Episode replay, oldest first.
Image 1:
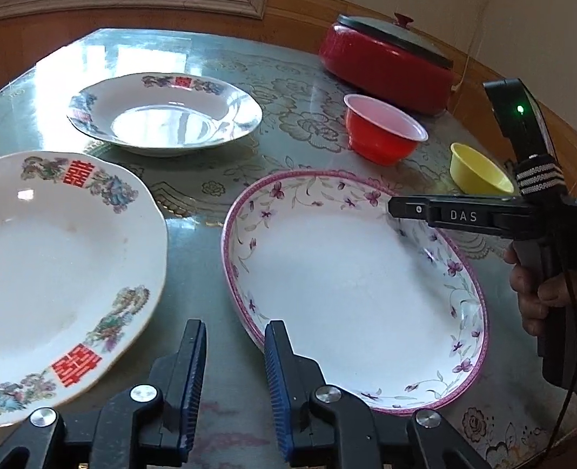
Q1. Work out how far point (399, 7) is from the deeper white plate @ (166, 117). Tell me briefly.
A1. roughly 148.9cm

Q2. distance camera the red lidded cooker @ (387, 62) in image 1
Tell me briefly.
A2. About 58.8cm.

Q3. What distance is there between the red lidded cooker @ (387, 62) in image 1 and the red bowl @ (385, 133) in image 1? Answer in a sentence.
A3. It's about 33.5cm.

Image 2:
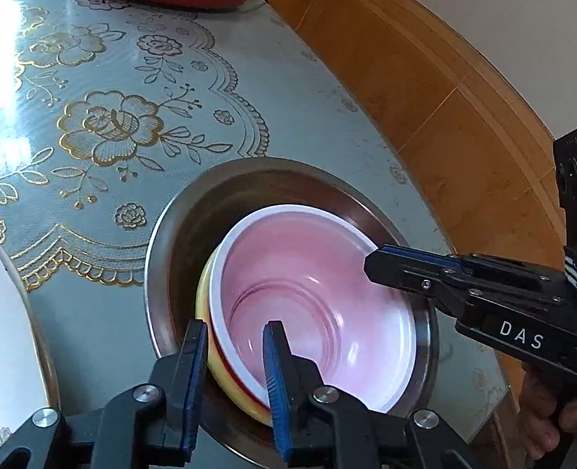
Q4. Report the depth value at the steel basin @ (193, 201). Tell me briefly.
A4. Estimated at 15.3cm.

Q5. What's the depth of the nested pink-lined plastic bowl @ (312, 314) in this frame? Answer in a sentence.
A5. I'd say 18.9cm.

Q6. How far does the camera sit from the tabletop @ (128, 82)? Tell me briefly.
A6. About 26.2cm.

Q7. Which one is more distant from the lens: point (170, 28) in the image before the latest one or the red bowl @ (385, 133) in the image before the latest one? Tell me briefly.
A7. point (170, 28) in the image before the latest one

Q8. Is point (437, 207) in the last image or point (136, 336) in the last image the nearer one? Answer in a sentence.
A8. Point (136, 336) in the last image is in front.

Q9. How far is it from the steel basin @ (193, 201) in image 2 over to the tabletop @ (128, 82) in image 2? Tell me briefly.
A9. Estimated: 19.7cm.

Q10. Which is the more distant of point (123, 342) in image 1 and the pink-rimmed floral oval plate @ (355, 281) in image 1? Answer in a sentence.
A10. The pink-rimmed floral oval plate @ (355, 281) in image 1 lies farther out.

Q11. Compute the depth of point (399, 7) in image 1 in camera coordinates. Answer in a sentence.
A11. Its depth is about 125.1cm.

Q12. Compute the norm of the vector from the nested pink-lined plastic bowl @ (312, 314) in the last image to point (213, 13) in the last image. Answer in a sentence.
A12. They're about 49.4cm apart.

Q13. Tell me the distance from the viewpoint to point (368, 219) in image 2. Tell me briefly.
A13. About 21.5cm.

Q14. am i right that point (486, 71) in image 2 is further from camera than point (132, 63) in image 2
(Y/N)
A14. Y

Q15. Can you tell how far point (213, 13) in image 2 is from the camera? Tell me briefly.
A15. 44.3cm or so.

